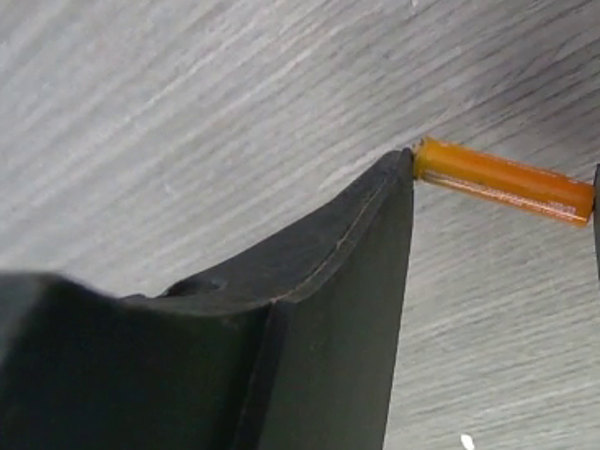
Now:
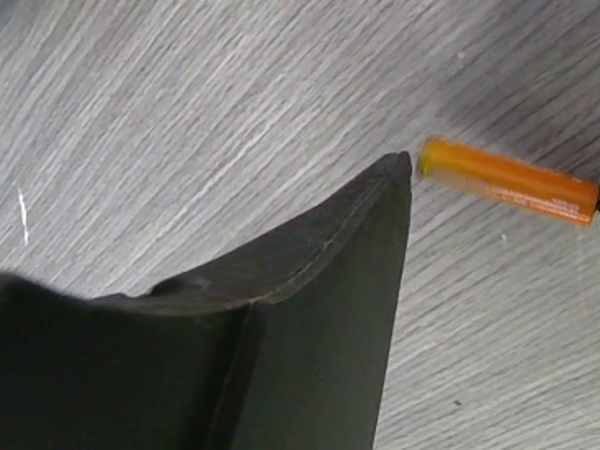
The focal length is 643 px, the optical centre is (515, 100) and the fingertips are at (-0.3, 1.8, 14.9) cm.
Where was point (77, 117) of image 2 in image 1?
[35, 14]
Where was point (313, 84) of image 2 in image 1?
[274, 12]
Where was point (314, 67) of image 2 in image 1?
out of view
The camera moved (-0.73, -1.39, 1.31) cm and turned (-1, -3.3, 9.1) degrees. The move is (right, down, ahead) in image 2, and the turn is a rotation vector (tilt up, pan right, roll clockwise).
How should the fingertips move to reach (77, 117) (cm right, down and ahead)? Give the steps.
In image 1: (35, 14)
Lens distortion: small
Corrected for the turn = (35, 14) rotated by (1, 3.3, -9.1) degrees = (82, 78)
Shift in y = 78 - 117 = -39 px
Pixels from centre = 78 - 100 = -22 px
Depth = (focal length * move down - pixels from centre * move ahead) / shift = (643 * (-1.39) - (-22) * 1.31) / (-39) = (-893.77 - (-28.82)) / (-39) = -864.95 / (-39) = 22.2 cm
Right of the camera ≈ -15.3 cm
Down from the camera ≈ 0.6 cm
Offset = (right, down, depth) - fingertips = (-15.3, 0.6, 22.2) - (-0.3, 1.8, 14.9) = (-15.0, -1.2, 7.3) cm
Between the fingers? no
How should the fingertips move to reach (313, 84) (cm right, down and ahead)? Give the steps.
In image 1: (274, 12)
Lens distortion: small
Corrected for the turn = (274, 12) rotated by (1, 3.3, -9.1) degrees = (303, 38)
Shift in y = 38 - 84 = -46 px
Pixels from centre = 38 - 100 = -62 px
Depth = (focal length * move down - pixels from centre * move ahead) / shift = (643 * (-1.39) - (-62) * 1.31) / (-46) = (-893.77 - (-81.22)) / (-46) = -812.55 / (-46) = 17.7 cm
Right of the camera = (x - centre x) * depth / focal length = (313 - 515) * 17.7 / 643 = -5.6 cm
Down from the camera = (y - centre y) * depth / focal length = (84 - 100) * 17.7 / 643 = -0.4 cm
Offset = (right, down, depth) - fingertips = (-5.6, -0.4, 17.7) - (-0.3, 1.8, 14.9) = (-5.3, -2.2, 2.8) cm
Between the fingers? no
